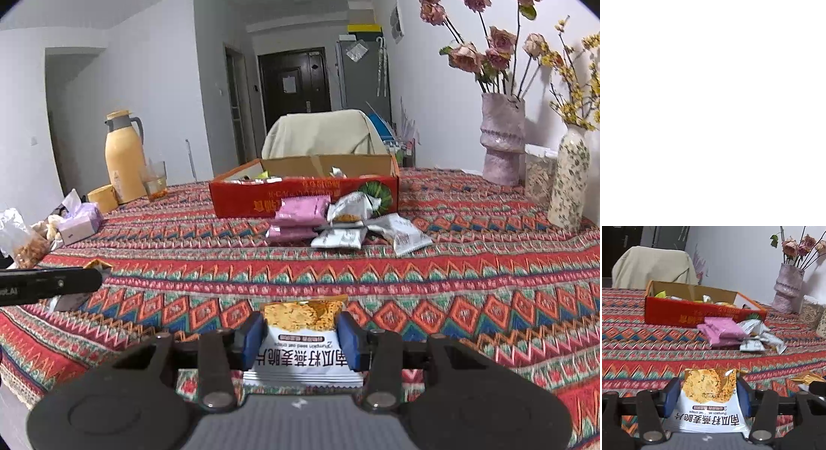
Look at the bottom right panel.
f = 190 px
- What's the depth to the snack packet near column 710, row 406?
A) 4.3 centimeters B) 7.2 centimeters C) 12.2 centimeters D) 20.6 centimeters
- C)
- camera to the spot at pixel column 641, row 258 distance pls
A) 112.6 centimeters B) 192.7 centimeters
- A)
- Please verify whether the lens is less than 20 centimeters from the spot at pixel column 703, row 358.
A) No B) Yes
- A)
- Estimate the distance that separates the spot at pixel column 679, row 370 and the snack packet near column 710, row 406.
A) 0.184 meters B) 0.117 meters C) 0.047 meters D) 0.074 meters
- A)
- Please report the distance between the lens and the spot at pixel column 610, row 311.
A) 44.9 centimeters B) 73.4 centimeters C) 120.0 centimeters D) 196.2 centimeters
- A)
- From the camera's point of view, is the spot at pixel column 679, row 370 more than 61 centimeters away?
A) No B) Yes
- A)
